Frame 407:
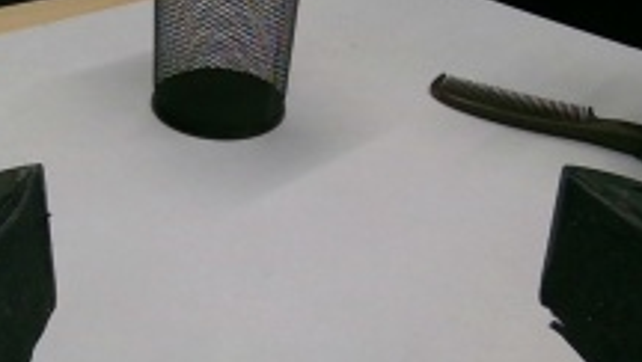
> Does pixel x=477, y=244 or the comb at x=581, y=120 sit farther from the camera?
comb at x=581, y=120
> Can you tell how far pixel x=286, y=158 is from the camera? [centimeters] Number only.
36.6
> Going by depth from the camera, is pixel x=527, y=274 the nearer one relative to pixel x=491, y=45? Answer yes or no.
Yes
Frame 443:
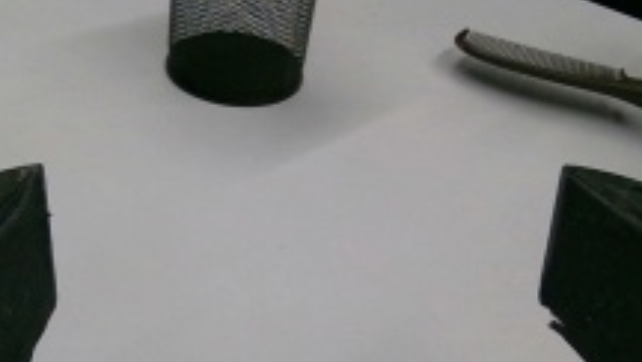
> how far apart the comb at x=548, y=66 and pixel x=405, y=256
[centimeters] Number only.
20.4
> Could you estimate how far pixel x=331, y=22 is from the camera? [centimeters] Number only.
48.0
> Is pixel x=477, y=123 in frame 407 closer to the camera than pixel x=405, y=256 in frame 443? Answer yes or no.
No
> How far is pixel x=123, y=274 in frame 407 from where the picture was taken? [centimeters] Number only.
26.9
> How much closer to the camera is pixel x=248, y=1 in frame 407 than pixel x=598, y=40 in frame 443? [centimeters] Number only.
21.6
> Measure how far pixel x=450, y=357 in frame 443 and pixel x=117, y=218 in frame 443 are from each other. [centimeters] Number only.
14.7
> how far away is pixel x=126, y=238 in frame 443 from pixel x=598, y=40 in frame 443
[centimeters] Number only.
43.6
